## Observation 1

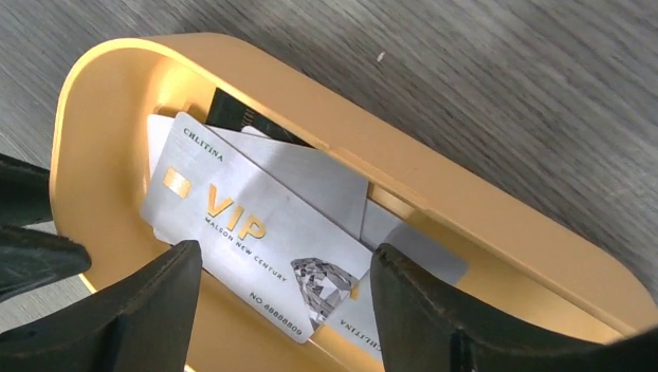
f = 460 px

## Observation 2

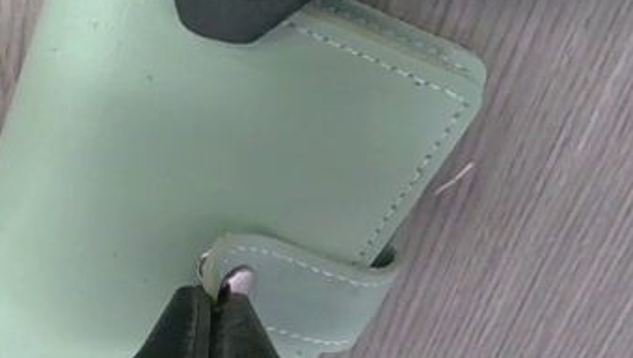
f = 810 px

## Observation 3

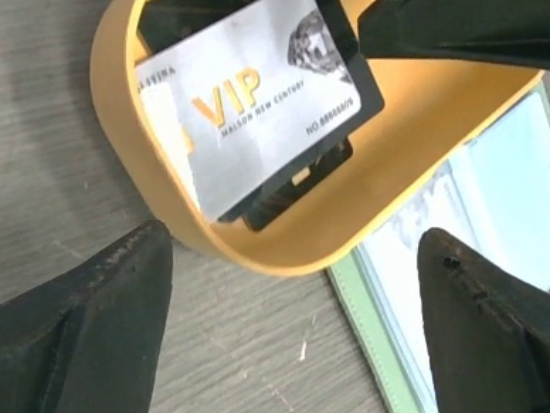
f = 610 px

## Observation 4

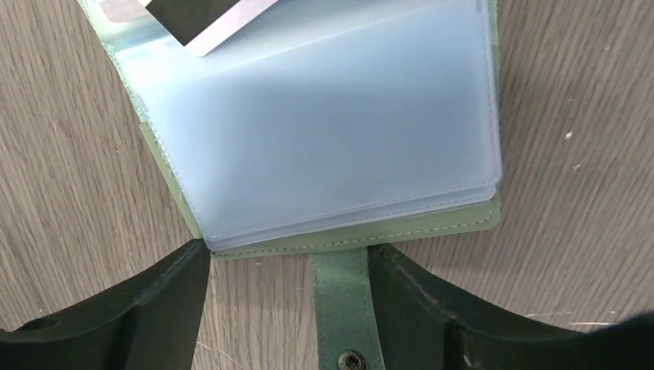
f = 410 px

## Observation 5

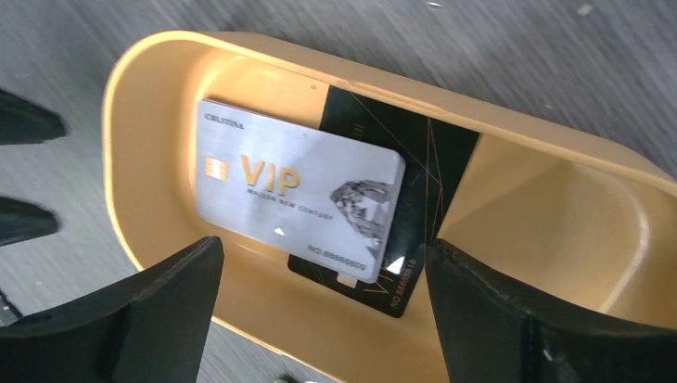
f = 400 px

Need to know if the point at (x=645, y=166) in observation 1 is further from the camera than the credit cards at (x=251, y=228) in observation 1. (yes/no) no
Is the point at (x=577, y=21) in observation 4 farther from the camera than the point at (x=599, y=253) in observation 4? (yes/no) no
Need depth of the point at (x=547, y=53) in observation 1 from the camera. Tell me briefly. Depth: 12.1 centimetres.
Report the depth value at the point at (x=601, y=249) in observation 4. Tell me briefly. 14.6 centimetres from the camera.
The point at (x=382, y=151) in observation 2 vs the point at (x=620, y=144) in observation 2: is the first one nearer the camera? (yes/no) yes
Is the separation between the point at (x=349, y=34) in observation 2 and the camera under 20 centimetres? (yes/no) yes
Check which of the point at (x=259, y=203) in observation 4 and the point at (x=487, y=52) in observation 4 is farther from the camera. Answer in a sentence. I'd go with the point at (x=259, y=203) in observation 4.
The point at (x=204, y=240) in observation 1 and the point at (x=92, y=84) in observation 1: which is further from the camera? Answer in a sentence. The point at (x=204, y=240) in observation 1 is further.
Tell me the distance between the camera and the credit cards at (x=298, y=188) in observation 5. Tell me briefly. About 15.4 centimetres from the camera.
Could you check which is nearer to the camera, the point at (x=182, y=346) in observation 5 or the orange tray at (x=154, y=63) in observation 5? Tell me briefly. Should be the point at (x=182, y=346) in observation 5.
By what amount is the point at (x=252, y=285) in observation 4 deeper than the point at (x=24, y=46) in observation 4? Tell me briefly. Approximately 4.6 centimetres.
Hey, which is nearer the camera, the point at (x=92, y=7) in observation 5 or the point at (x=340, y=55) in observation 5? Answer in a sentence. The point at (x=340, y=55) in observation 5 is the nearer one.
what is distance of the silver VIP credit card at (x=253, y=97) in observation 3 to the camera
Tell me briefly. 20.8 centimetres from the camera.
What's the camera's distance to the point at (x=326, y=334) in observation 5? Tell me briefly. 15.4 centimetres or so.
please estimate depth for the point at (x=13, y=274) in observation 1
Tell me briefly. Looks like 14.2 centimetres.
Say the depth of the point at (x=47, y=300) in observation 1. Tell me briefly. About 25.3 centimetres.
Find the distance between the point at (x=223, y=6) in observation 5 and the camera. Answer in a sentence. That's 15.2 centimetres.
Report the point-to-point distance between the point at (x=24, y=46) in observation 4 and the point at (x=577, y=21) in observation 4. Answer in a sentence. I get 15.3 centimetres.
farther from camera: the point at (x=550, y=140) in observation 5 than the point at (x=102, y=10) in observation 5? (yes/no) no
